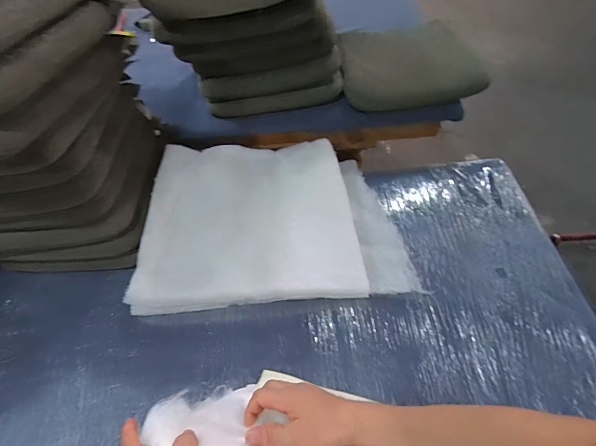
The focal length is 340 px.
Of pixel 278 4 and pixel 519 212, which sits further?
pixel 519 212

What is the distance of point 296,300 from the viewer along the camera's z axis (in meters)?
0.85

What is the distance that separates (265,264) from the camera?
858 millimetres

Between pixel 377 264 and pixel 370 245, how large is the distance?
6.7 centimetres

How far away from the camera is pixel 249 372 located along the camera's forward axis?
758 mm

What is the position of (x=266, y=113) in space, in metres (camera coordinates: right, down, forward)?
(-0.105, -0.362, 1.133)

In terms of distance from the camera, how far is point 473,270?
86.2 centimetres

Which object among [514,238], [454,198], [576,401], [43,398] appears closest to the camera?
[576,401]

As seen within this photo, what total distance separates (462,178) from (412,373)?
0.61m

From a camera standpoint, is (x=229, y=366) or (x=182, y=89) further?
(x=182, y=89)

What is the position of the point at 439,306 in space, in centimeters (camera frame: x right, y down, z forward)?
(33.5, 19.8, 81.3)

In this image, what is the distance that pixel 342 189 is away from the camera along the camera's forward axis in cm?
93.9

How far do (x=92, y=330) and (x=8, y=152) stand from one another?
1.538 ft

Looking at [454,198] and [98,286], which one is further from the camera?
[454,198]

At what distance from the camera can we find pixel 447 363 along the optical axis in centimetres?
73.7

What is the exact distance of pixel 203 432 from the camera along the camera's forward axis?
0.41 metres

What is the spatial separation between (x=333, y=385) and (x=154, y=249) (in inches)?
20.87

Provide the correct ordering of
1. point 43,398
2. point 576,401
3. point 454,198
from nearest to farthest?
1. point 576,401
2. point 43,398
3. point 454,198

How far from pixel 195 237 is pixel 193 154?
29.2cm

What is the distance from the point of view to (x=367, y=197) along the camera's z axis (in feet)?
3.35

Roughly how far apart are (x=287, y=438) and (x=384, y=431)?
0.11 m

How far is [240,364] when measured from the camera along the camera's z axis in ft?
2.54

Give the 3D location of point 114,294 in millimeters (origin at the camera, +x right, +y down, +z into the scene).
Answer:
(-471, 185, 883)
